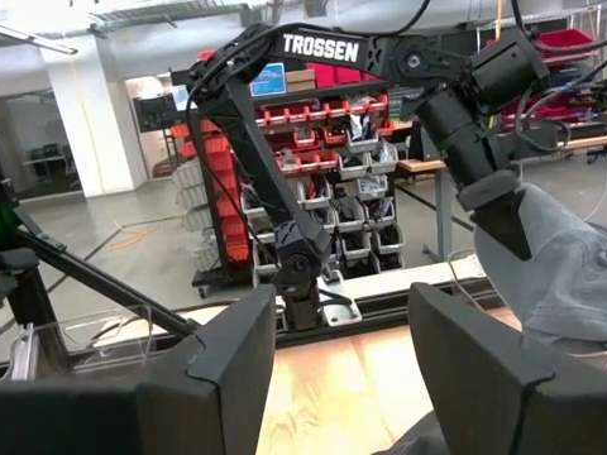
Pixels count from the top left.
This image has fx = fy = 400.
How far do I need to slide sideways to line up with the spot at pixel (589, 278)? (Unit: centimeters) Return JSON. Count right as positive.
Answer: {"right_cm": 22.8}
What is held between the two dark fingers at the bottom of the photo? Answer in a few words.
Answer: Nothing, they're open
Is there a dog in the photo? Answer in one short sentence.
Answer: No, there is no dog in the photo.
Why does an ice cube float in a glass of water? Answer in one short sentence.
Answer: Ice floats because it is less dense than liquid water.
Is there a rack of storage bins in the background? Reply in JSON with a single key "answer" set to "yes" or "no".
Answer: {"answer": "yes"}
